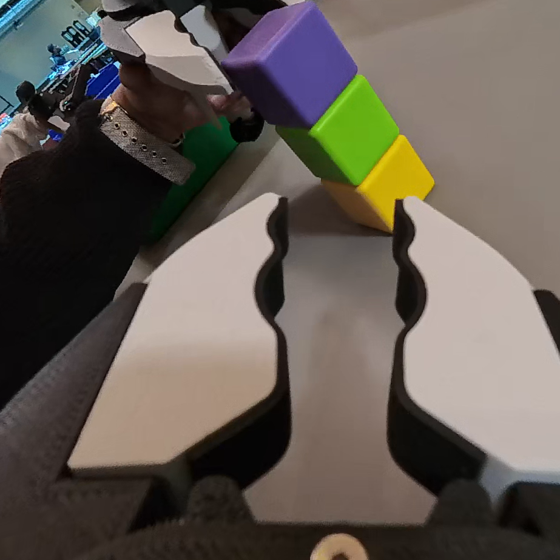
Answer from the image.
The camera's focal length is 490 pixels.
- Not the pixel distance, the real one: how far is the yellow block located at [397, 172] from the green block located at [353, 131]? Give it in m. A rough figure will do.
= 0.04
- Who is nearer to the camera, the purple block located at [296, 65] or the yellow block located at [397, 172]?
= purple block
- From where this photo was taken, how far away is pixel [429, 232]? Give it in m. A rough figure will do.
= 0.11
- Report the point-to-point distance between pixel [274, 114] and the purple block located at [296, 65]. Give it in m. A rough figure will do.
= 0.03
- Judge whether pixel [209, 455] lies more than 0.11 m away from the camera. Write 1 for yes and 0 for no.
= 0
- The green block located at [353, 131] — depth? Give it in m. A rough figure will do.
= 0.23
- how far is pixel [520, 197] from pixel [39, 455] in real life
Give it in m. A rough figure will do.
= 0.22
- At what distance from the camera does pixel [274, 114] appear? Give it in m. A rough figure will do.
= 0.23
